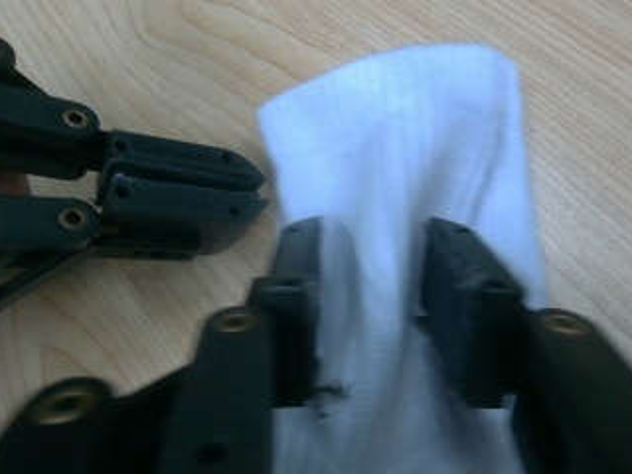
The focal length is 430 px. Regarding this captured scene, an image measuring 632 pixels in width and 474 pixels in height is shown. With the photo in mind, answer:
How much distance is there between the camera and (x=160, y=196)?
101 mm

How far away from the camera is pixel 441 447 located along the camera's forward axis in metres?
0.086

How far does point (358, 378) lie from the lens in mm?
85

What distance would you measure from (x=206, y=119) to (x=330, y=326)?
0.097 meters

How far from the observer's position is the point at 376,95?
107 millimetres

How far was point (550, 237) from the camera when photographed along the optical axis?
0.111 m

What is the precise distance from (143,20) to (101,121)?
48 mm

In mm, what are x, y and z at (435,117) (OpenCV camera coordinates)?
(29, -29, 103)

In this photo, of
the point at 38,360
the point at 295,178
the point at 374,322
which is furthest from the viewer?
the point at 38,360

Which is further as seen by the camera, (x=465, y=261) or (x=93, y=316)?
(x=93, y=316)

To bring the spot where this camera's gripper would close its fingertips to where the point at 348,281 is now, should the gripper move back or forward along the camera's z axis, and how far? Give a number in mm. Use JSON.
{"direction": "back", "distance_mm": 18}

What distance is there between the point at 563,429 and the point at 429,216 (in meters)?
0.055

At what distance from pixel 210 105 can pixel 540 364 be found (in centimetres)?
13.4

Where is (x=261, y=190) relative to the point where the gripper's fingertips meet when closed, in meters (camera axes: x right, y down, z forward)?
(-0.029, -0.021, 0.020)

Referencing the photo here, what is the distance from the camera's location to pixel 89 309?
0.454 feet

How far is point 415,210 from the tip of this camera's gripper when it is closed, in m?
0.022

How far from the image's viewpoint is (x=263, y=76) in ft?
0.503

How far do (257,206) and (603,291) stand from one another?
91 mm

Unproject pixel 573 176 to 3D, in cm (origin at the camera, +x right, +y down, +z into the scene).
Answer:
(7.1, -1.7, 11.6)

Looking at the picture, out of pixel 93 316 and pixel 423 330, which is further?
pixel 93 316

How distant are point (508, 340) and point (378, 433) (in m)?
0.034

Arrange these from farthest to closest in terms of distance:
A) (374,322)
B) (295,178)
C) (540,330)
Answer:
(295,178), (374,322), (540,330)

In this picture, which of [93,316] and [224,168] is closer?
[224,168]

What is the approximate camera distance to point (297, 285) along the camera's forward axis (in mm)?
74

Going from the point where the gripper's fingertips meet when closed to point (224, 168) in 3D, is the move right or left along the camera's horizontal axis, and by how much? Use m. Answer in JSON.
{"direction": "left", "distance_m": 0.037}

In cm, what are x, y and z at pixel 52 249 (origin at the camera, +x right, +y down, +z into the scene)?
(-5.3, 0.3, 8.8)

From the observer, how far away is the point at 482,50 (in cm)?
11.1
